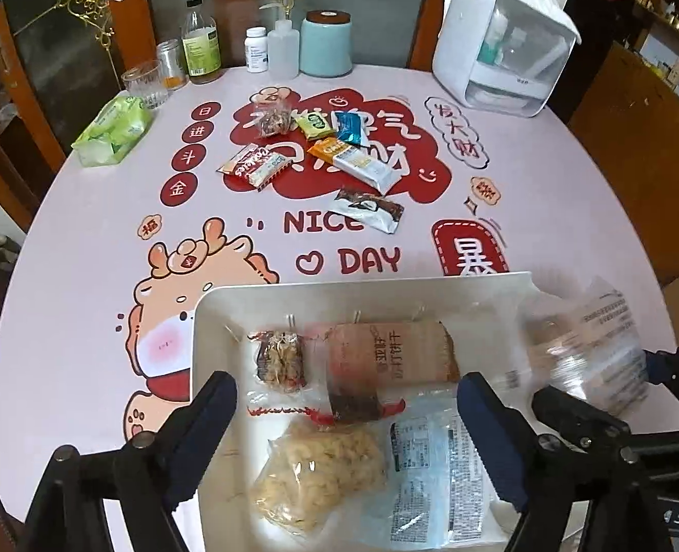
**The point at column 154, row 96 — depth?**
48.0 centimetres

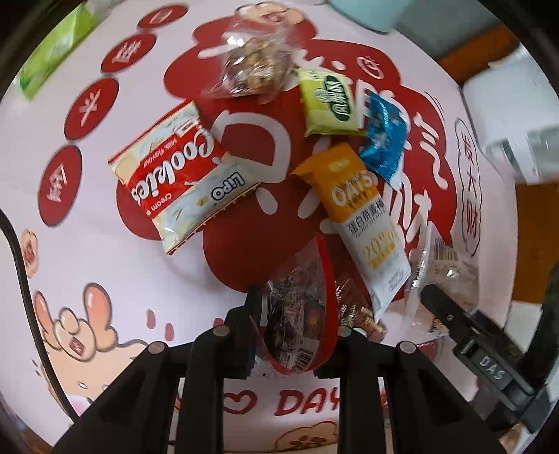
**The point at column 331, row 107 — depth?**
12.8 centimetres

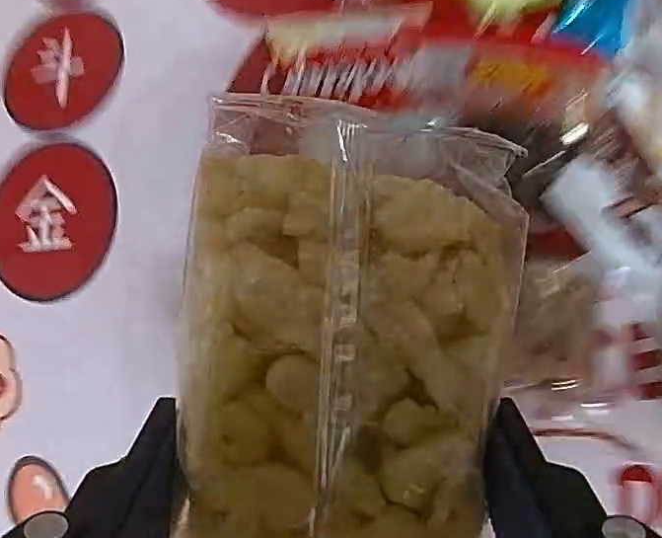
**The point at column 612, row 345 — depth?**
21.3 centimetres

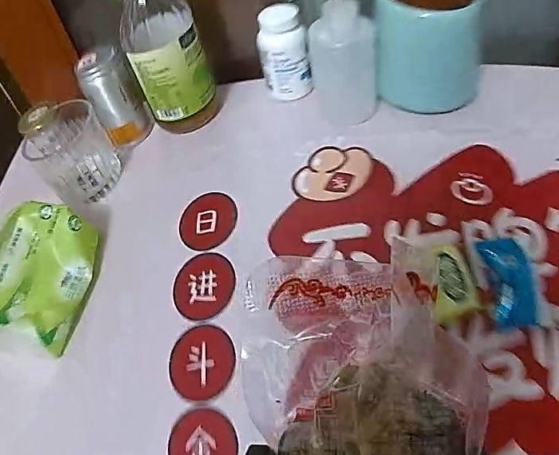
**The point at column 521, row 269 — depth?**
33.9 centimetres

